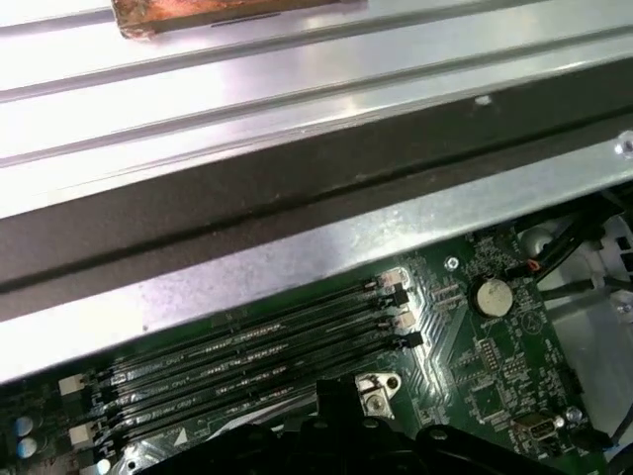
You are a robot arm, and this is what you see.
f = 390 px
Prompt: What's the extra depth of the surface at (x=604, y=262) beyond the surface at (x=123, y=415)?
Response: About 64 mm.

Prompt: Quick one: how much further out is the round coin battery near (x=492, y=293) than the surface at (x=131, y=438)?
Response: About 30 mm.

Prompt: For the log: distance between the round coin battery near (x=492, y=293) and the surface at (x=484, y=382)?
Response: About 46 mm.

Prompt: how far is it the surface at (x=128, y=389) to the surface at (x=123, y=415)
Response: About 11 mm.

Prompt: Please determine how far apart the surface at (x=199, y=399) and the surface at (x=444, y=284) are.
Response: About 135 mm.

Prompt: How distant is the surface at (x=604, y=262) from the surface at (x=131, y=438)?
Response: About 279 mm.

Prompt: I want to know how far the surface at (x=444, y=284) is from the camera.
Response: About 208 mm.

